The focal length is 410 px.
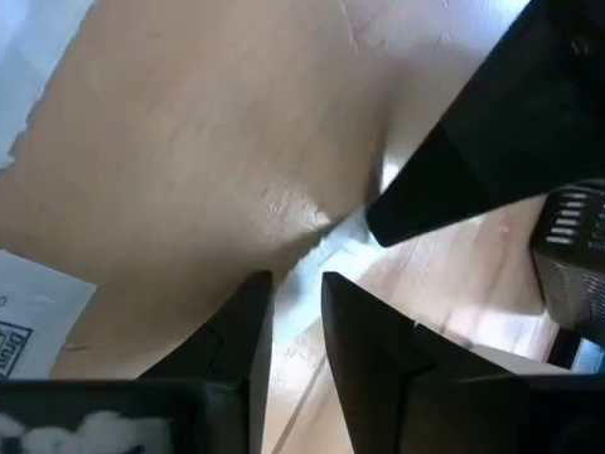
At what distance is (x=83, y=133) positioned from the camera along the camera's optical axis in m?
0.07

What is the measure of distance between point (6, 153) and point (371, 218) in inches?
3.92

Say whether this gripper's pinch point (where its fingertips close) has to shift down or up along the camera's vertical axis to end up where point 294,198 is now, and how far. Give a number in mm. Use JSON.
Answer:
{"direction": "up", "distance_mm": 26}

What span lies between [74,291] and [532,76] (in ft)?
0.36

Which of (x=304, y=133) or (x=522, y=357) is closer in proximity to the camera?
(x=304, y=133)

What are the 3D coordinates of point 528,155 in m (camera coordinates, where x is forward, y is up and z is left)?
(0.103, 0.017, -0.054)

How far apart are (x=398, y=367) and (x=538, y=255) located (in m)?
0.26

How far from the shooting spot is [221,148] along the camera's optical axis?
3.41 inches

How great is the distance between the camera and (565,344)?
41.8 centimetres

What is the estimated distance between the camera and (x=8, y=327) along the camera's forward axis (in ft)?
0.21

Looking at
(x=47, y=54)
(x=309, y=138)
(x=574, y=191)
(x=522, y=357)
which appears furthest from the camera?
(x=574, y=191)

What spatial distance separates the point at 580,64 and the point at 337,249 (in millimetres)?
72

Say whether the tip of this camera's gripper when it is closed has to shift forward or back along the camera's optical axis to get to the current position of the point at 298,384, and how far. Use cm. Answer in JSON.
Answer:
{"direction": "forward", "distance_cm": 1.8}

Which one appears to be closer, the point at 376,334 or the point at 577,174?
the point at 376,334

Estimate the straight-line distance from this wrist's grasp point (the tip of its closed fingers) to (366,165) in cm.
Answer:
4.5

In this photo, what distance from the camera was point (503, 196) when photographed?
0.11 metres

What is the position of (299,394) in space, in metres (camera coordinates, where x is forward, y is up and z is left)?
(0.129, -0.052, 0.001)

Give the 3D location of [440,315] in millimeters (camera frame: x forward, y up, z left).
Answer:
(199, -42, -64)

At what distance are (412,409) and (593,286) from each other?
26.4cm

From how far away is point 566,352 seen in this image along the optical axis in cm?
41.5

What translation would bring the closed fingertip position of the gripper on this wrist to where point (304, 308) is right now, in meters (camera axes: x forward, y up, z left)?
(0.011, -0.006, 0.000)

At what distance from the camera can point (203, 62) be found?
0.259ft

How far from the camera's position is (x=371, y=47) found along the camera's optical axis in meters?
0.12

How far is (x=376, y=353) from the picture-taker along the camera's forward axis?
7.2 centimetres

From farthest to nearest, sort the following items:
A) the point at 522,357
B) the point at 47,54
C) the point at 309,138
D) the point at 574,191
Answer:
the point at 574,191, the point at 522,357, the point at 309,138, the point at 47,54

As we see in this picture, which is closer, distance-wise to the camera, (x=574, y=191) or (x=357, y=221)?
(x=357, y=221)
